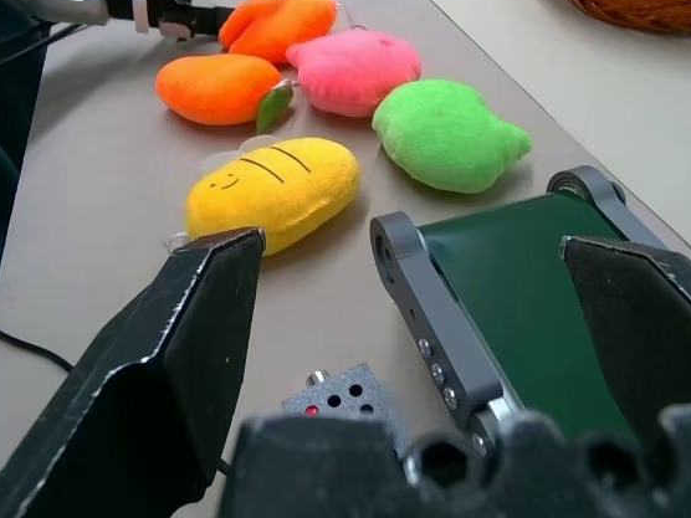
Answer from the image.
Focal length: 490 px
Would you mind estimating how wide the toy at (436, 127) is?
Options: 5.3 centimeters | 9.0 centimeters | 15.4 centimeters

9.0 centimeters

